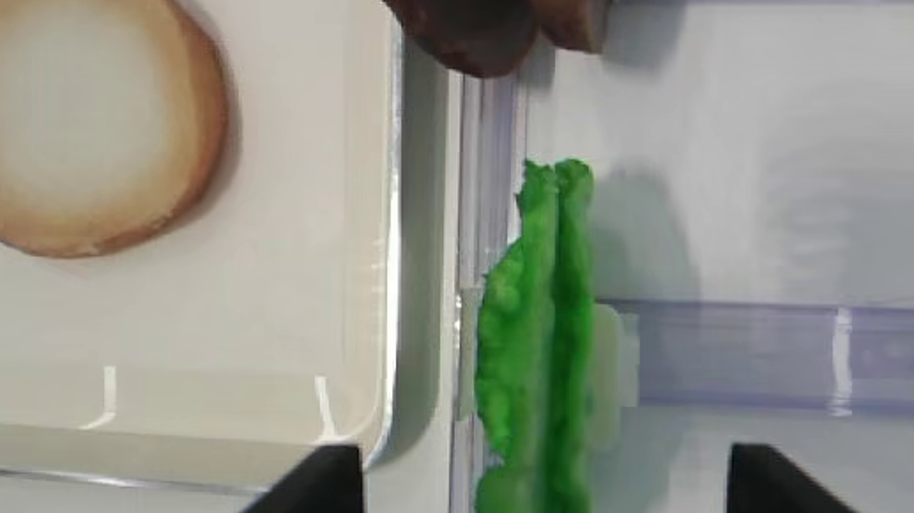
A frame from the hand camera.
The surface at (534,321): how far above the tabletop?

11.6 centimeters.

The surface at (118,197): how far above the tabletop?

1.8 centimeters.

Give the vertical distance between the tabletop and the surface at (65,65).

2.1 centimeters.

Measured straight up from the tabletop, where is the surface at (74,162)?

2.0 centimeters.

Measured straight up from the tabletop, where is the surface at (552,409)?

10.7 centimeters.

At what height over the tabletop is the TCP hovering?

16.0 centimeters.

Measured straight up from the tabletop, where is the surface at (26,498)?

0.0 centimeters.

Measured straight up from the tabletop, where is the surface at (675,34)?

0.0 centimeters.

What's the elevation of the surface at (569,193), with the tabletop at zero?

7.6 centimeters.

